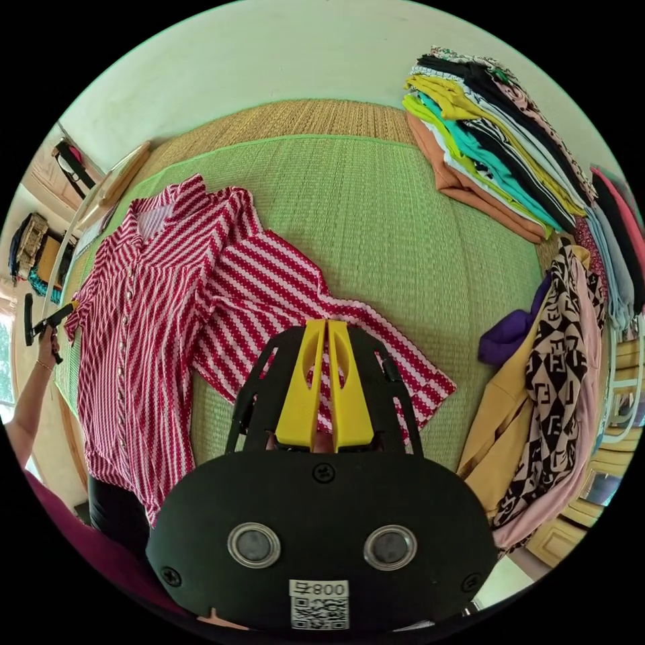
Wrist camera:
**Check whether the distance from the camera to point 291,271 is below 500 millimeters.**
yes

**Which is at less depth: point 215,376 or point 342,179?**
point 215,376

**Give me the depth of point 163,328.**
214 millimeters

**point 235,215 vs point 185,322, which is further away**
point 235,215

